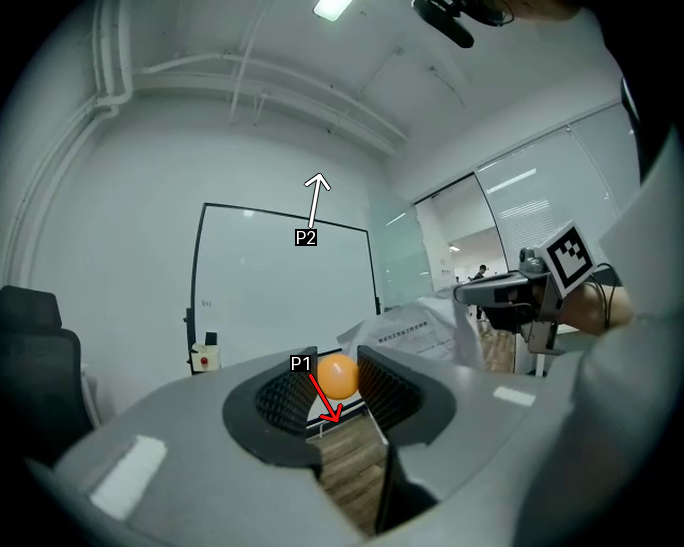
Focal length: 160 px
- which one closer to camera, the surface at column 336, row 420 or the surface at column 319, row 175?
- The nearer one is the surface at column 336, row 420.
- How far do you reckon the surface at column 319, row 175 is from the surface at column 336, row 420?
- It's about 8 feet.
